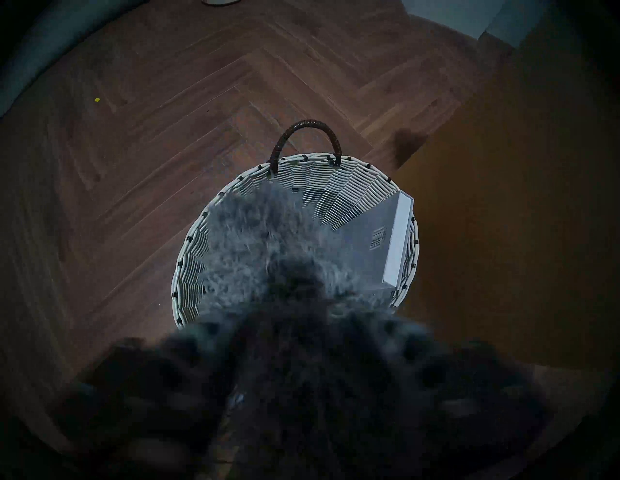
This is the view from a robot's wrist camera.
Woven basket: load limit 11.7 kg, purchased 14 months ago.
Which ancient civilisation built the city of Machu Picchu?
The Inca

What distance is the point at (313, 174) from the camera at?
43.2 centimetres

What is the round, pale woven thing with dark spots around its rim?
A wicker basket

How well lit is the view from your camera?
It is dim, with the edges and the bottom of the picture especially dark.

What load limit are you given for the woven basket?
11.7 kg

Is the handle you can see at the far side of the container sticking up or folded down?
Sticking up

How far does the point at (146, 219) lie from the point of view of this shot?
64.8 centimetres

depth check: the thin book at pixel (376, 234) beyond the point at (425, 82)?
nope

